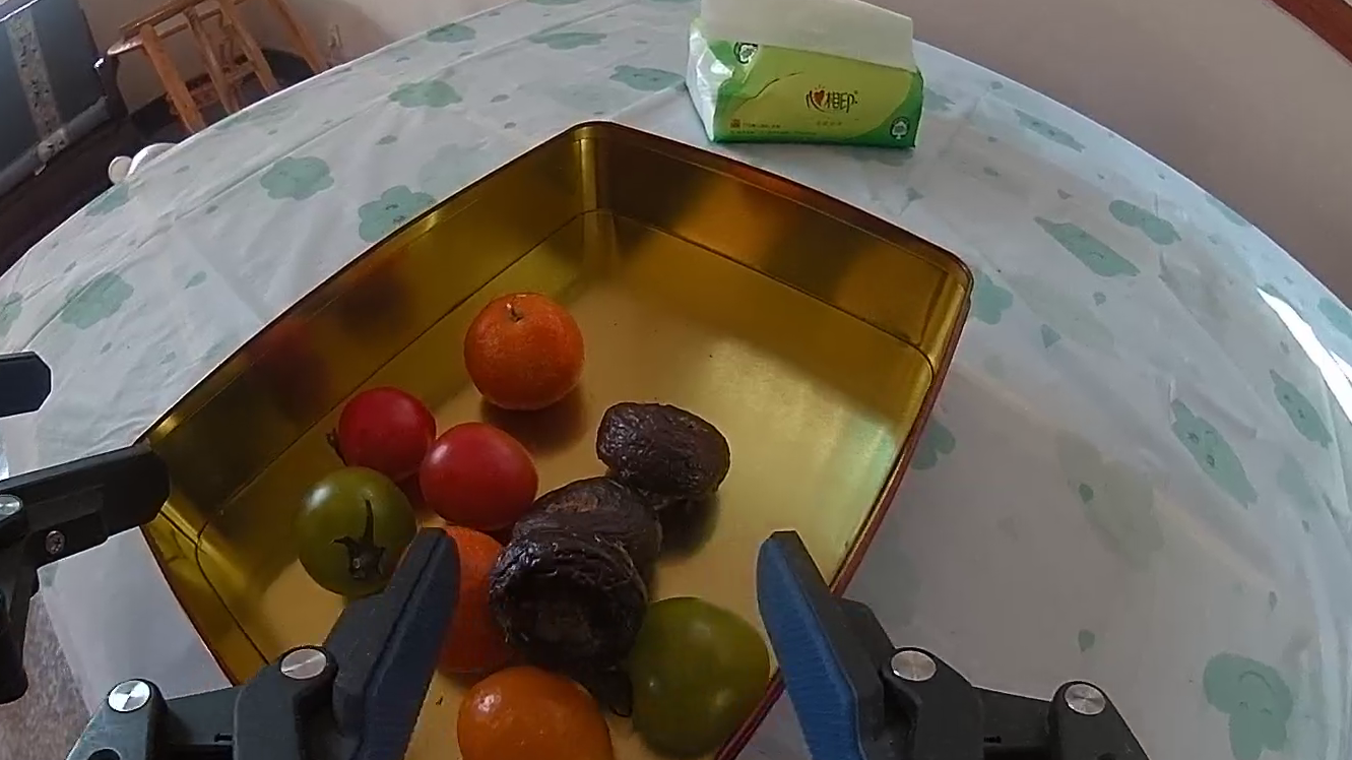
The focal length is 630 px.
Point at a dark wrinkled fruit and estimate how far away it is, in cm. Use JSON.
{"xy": [565, 595], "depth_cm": 12.5}
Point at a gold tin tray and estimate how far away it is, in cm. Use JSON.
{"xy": [729, 293], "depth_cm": 25.2}
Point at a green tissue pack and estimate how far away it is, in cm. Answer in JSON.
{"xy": [780, 59], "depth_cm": 30.6}
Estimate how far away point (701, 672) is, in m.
0.13
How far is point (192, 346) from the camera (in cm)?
24.8
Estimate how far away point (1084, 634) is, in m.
0.15
